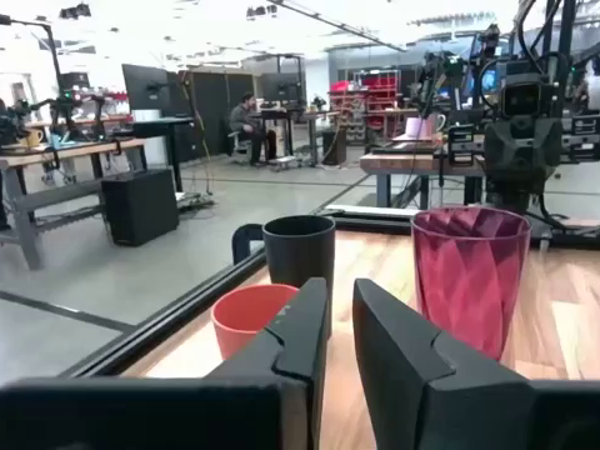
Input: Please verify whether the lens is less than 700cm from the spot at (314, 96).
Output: yes
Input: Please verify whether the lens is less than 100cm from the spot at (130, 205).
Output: no
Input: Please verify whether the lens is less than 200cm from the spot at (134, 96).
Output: no
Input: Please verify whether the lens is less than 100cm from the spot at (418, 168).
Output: no
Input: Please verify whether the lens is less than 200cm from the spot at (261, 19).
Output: no
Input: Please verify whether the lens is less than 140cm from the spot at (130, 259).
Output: no
